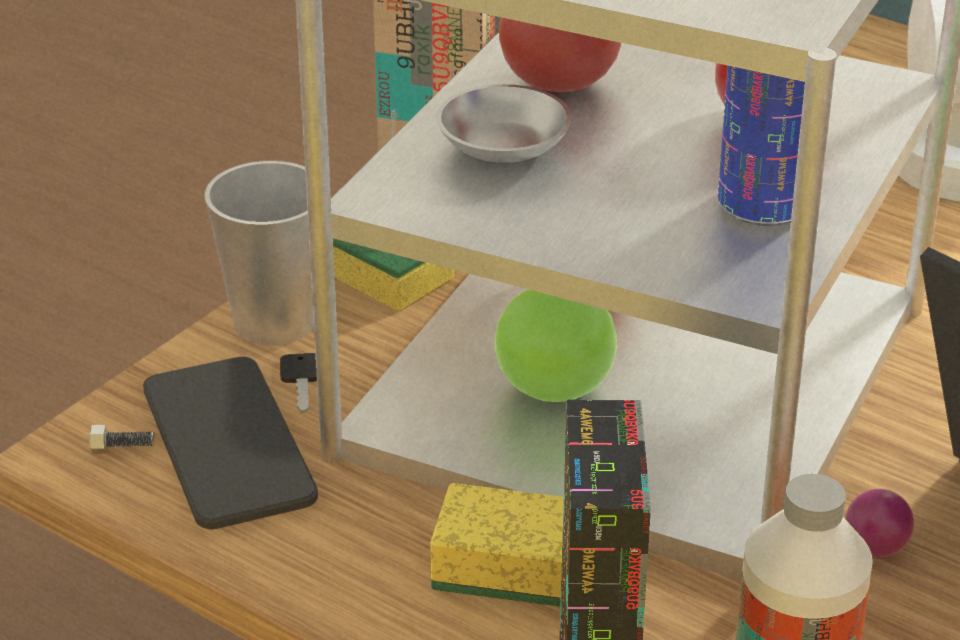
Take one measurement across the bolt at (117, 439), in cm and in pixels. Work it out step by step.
True size ≈ 4.0 cm
Endpoints: (89, 439), (154, 439)
Size in pixels = 154 - 89 = 65 px
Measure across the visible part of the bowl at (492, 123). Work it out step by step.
True size ≈ 7.9 cm
Endpoints: (437, 123), (570, 123)
Size in pixels = 570 - 437 = 133 px
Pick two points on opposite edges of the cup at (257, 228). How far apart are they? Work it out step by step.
True size ≈ 12.1 cm
Endpoints: (254, 162), (264, 344)
Size in pixels = √((264 - 254)² + (344 - 162)²) = 182 px
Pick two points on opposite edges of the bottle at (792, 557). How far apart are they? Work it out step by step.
True size ≈ 6.4 cm
Endpoints: (744, 553), (871, 566)
Size in pixels = √((871 - 744)² + (566 - 553)²) = 128 px
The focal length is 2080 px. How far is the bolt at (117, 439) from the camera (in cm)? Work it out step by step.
Distance from the camera = focal length · true size / size in pixels = 2080 · 4.0 / 65 = 128.0 cm
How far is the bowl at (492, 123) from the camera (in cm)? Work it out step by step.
Distance from the camera = focal length · true size / size in pixels = 2080 · 7.9 / 133 = 123.5 cm
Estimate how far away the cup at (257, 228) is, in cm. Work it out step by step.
Distance from the camera = focal length · true size / size in pixels = 2080 · 12.1 / 182 = 138.3 cm
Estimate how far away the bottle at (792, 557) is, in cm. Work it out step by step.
Distance from the camera = focal length · true size / size in pixels = 2080 · 6.4 / 128 = 104.0 cm
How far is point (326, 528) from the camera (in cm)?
123.4
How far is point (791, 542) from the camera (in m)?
1.048
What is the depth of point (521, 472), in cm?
125.0
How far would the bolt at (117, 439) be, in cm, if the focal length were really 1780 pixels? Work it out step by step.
Distance from the camera = focal length · true size / size in pixels = 1780 · 4.0 / 65 = 109.5 cm
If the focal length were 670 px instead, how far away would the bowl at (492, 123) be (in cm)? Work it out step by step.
Distance from the camera = focal length · true size / size in pixels = 670 · 7.9 / 133 = 39.8 cm
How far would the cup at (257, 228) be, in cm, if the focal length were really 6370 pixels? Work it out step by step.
Distance from the camera = focal length · true size / size in pixels = 6370 · 12.1 / 182 = 423.5 cm
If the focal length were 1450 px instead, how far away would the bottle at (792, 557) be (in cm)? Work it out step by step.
Distance from the camera = focal length · true size / size in pixels = 1450 · 6.4 / 128 = 72.5 cm
